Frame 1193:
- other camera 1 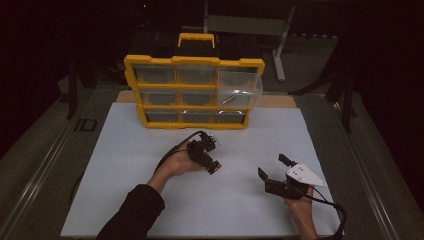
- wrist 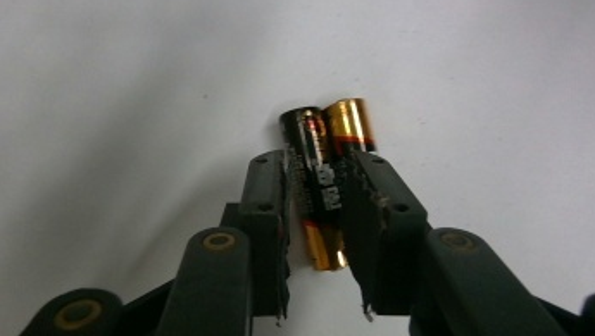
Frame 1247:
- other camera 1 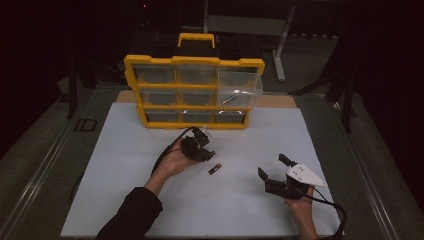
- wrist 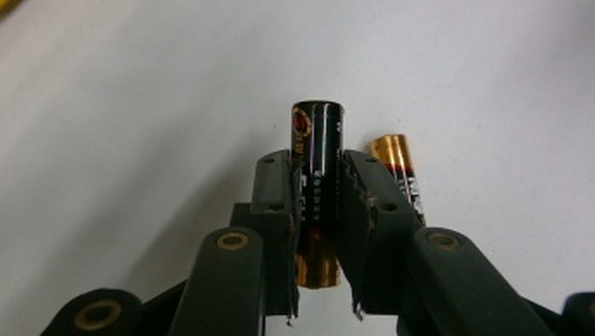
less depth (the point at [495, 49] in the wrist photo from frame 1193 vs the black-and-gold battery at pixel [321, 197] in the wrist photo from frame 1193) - The black-and-gold battery at pixel [321, 197] in the wrist photo from frame 1193
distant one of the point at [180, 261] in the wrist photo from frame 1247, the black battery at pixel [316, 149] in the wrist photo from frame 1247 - The point at [180, 261] in the wrist photo from frame 1247
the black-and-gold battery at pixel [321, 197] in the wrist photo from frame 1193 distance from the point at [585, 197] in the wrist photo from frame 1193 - 10.8 cm
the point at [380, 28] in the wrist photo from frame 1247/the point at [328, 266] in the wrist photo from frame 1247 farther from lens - The point at [380, 28] in the wrist photo from frame 1247
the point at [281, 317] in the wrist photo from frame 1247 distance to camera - 13.3 cm
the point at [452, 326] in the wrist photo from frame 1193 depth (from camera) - 5.8 cm
